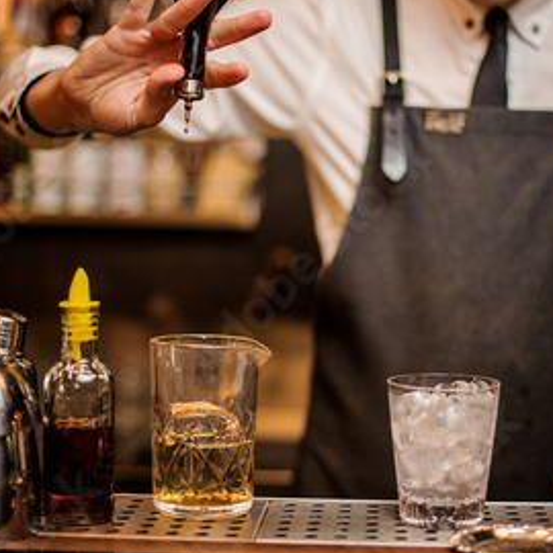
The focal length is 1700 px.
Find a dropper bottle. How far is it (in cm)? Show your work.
Pixel: (78, 420)
Edges: (78, 525), (80, 269)
Apparent span = sqrt((80 - 78)^2 + (525 - 269)^2) = 256 px
True span: about 20.2 cm
Distance from the camera = focal length * true span / apparent span = 1700 * 20.2 / 256 = 134.1 cm
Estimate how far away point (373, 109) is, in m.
1.826
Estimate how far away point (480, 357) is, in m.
1.809
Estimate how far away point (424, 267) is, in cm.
181.6
